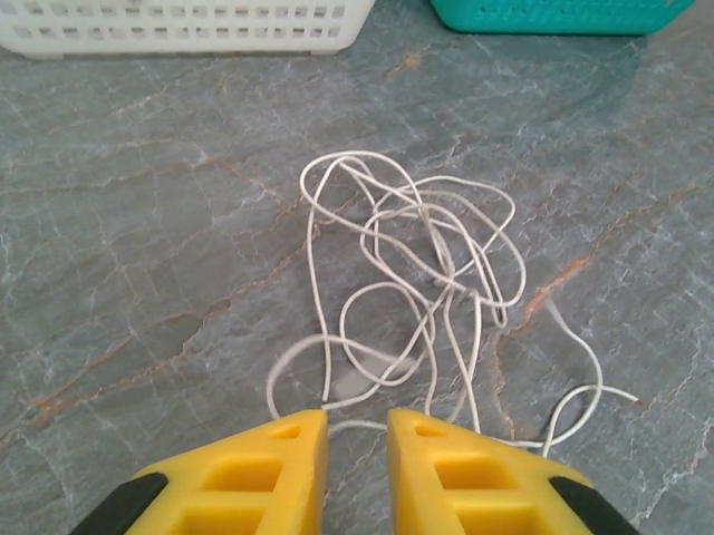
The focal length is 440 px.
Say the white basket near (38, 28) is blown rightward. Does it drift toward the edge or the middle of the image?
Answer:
The middle.
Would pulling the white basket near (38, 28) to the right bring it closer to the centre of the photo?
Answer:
Yes.
